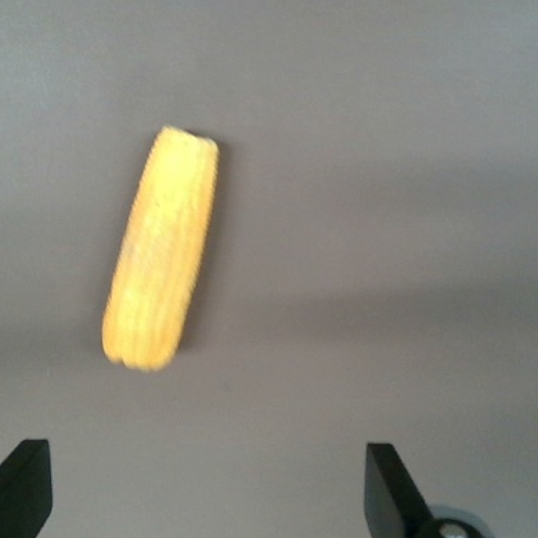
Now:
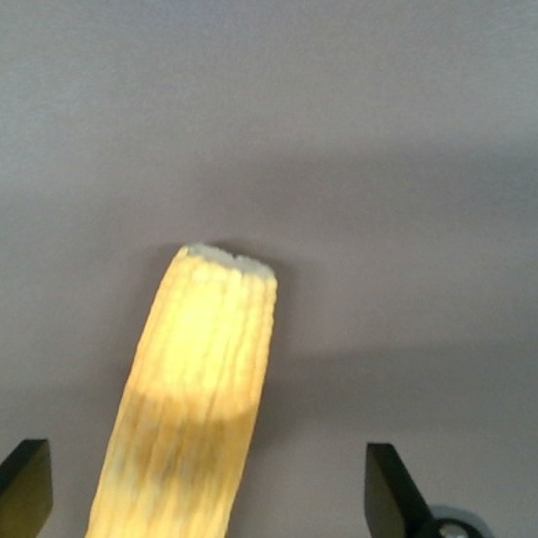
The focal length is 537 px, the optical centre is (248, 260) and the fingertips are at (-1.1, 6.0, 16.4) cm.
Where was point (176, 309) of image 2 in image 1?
[161, 158]
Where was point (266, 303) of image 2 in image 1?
[210, 156]
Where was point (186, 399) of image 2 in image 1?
[165, 204]
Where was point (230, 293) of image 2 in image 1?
[190, 147]
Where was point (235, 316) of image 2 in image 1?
[193, 160]
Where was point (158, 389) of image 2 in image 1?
[151, 200]
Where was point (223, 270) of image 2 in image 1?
[187, 136]
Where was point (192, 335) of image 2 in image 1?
[170, 170]
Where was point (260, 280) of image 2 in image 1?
[207, 143]
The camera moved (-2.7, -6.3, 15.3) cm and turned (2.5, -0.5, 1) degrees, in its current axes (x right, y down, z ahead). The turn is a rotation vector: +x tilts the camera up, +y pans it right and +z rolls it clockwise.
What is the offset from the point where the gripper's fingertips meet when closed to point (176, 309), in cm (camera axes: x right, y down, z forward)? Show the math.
In image 1: (161, 158)
Lens distortion: small
Without the rotation = (161, 158) rotated by (-2.5, 0.5, -1) degrees = (165, 184)
Shift in y = 184 - 309 = -125 px
Pixels from centre = 184 - 260 = -76 px
Depth = (focal length * move down - pixels from centre * move ahead) / shift = (537 * (-6.3) - (-76) * 15.3) / (-125) = (-3383.1 - (-1162.8)) / (-125) = -2220.3 / (-125) = 17.8 cm
Right of the camera = (x - centre x) * depth / focal length = (176 - 248) * 17.8 / 537 = -2.4 cm
Down from the camera = (y - centre y) * depth / focal length = (309 - 260) * 17.8 / 537 = 1.6 cm
From the fingertips = (right, down, depth) - fingertips = (-2.4, 1.6, 17.8) - (-1.1, 6.0, 16.4) = (-1.3, -4.4, 1.4) cm
Would closing now pinch that exact spot? no
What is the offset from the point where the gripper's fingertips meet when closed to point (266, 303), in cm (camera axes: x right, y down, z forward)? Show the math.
In image 1: (210, 156)
Lens distortion: small
Without the rotation = (210, 156) rotated by (-2.5, 0.5, -1) degrees = (213, 181)
Shift in y = 181 - 303 = -122 px
Pixels from centre = 181 - 260 = -79 px
Depth = (focal length * move down - pixels from centre * move ahead) / shift = (537 * (-6.3) - (-79) * 15.3) / (-122) = (-3383.1 - (-1208.7)) / (-122) = -2174.4 / (-122) = 17.8 cm
Right of the camera = (x - centre x) * depth / focal length = (266 - 248) * 17.8 / 537 = 0.6 cm
Down from the camera = (y - centre y) * depth / focal length = (303 - 260) * 17.8 / 537 = 1.4 cm
From the fingertips = (right, down, depth) - fingertips = (0.6, 1.4, 17.8) - (-1.1, 6.0, 16.4) = (1.7, -4.6, 1.4) cm
Would closing now pinch that exact spot? no
